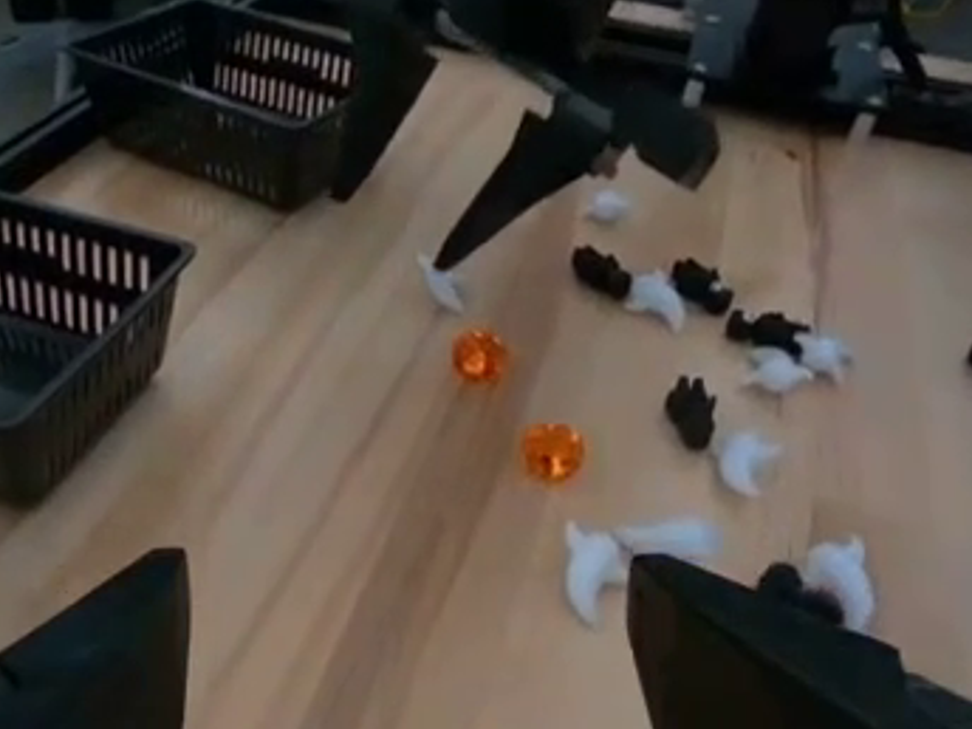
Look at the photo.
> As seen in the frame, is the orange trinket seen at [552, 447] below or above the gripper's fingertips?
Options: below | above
above
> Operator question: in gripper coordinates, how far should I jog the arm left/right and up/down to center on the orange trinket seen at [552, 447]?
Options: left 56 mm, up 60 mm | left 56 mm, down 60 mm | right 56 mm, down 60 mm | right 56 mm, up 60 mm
right 56 mm, down 60 mm
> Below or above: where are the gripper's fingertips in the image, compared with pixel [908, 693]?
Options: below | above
above
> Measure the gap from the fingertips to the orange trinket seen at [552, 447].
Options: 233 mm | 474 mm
233 mm
